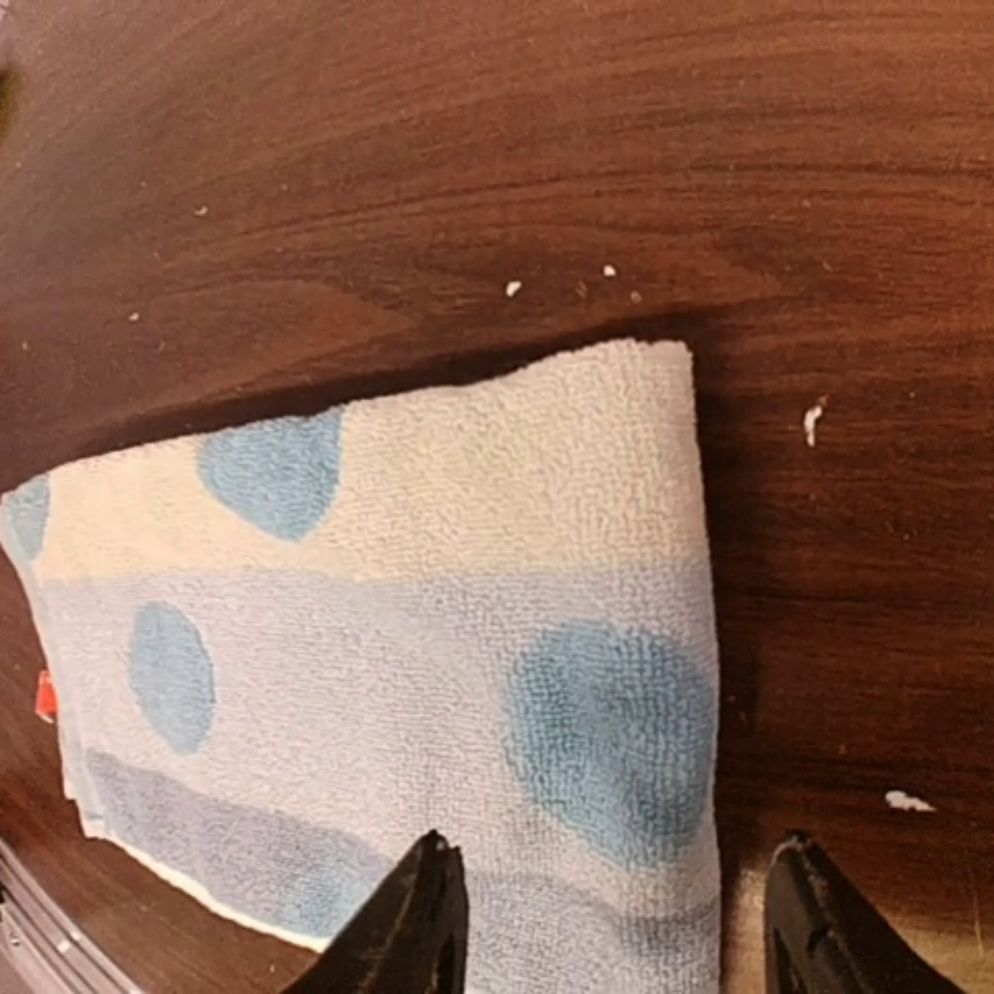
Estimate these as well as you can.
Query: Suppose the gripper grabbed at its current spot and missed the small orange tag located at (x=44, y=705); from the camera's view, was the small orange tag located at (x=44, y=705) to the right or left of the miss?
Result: left
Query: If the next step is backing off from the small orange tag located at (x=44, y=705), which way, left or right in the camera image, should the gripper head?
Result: right
